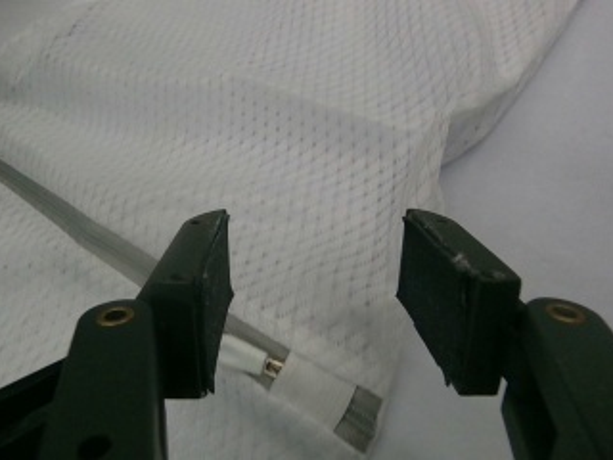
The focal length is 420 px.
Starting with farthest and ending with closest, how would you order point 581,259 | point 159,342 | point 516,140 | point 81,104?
point 81,104 → point 516,140 → point 581,259 → point 159,342

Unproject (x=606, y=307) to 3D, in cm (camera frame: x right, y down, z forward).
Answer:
(10.4, 2.7, 14.8)

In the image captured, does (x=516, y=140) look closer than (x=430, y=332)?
No

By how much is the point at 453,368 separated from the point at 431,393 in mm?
69

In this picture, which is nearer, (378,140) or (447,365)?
(447,365)

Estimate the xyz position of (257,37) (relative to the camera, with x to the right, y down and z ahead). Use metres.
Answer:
(-0.029, -0.112, 0.241)

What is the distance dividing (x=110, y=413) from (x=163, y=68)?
231 mm

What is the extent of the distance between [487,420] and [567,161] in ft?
0.366

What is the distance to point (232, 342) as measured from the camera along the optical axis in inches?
6.15

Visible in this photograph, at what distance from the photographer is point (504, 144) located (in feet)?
0.608

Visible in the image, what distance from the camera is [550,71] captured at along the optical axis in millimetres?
200

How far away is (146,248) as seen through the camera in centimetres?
18.0

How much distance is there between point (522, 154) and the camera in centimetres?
18.2

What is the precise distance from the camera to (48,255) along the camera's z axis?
18.7 cm

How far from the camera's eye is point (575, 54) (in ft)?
0.663

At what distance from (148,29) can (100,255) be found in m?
0.158

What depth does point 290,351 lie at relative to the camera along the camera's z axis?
15.1cm
